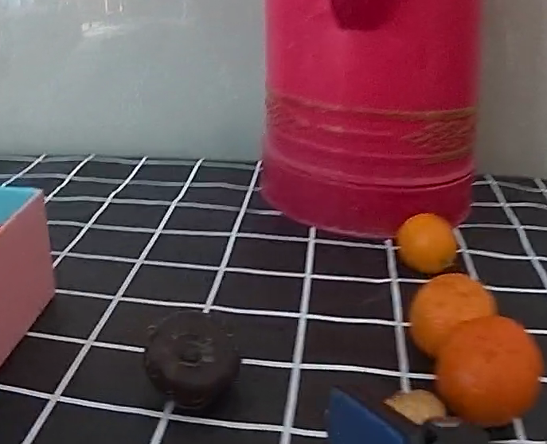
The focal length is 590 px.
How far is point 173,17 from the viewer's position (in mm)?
454

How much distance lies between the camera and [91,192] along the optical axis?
403 millimetres

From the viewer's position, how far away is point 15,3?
45.6cm

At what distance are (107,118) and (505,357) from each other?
394 mm

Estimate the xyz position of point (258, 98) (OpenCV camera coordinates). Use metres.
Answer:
(-0.011, -0.100, 0.474)

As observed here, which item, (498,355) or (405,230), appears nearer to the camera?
(498,355)

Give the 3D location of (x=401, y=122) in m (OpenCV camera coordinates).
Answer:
(0.073, -0.056, 0.328)

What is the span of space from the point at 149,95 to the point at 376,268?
0.854 ft

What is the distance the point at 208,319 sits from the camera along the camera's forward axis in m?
0.225

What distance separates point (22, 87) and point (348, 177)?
0.315m

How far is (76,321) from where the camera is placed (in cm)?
26.3

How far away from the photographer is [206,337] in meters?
0.219

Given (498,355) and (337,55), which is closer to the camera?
(498,355)

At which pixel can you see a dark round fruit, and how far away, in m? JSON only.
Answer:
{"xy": [193, 371], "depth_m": 0.209}

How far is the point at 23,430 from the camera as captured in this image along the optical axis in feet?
0.641

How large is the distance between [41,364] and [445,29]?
0.271 metres

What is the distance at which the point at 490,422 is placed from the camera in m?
0.198
